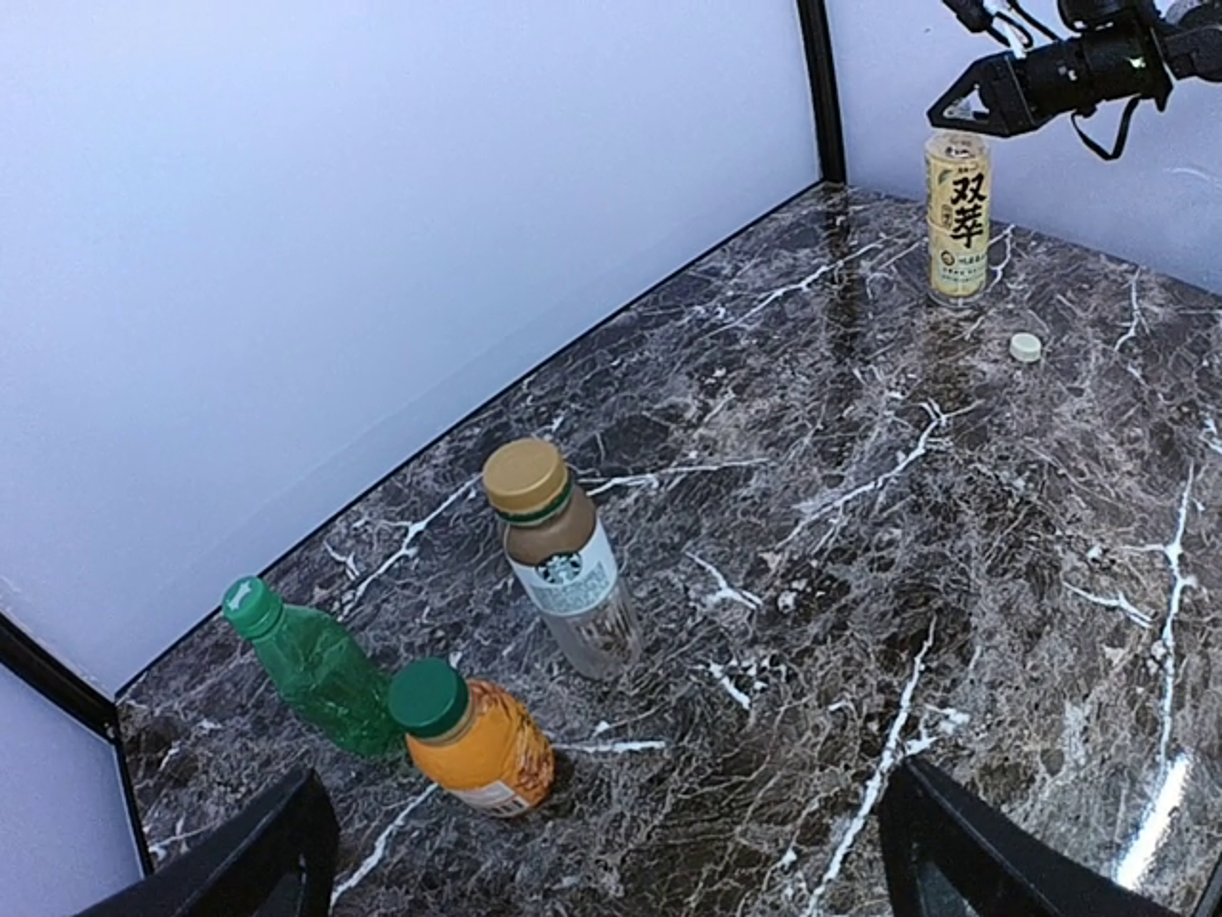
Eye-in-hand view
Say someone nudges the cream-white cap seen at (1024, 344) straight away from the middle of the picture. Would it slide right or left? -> right
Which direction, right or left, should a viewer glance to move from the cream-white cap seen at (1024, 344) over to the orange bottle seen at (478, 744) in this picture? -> left
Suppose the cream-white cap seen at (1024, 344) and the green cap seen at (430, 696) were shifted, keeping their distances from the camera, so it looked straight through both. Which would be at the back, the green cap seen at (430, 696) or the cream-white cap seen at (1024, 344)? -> the cream-white cap
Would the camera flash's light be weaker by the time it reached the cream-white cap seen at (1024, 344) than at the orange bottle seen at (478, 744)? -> yes
